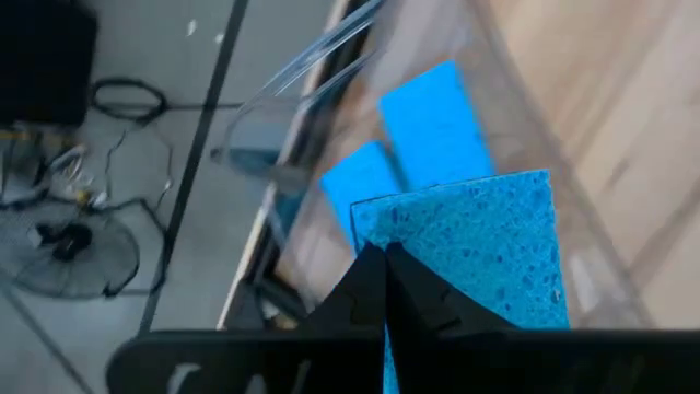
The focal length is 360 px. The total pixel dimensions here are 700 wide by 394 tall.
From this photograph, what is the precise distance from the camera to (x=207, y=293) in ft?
5.24

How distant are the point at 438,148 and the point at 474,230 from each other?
0.15 m

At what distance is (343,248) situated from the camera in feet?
1.02

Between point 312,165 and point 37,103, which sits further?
point 37,103

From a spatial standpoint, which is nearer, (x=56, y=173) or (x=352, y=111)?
(x=352, y=111)

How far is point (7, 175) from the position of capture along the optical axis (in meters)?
2.00

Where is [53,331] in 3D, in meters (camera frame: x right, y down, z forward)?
(-1.923, 0.838, 2.248)

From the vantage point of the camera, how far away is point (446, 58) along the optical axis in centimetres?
26.1

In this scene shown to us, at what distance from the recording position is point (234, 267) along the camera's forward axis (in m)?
1.51

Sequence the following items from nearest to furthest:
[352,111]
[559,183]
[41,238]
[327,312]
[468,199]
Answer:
[327,312], [468,199], [559,183], [352,111], [41,238]

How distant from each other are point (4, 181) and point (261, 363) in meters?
2.82

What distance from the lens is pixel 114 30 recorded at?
67.55 inches

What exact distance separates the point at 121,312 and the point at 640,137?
230.5cm

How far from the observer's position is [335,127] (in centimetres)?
30.1

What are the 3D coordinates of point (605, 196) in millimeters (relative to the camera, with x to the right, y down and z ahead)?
(162, -2, 225)

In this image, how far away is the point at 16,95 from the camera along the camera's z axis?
5.244ft

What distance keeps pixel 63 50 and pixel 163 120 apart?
2.075 feet

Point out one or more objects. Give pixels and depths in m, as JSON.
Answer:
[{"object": "flat blue sponge", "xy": [481, 252], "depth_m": 0.110}]
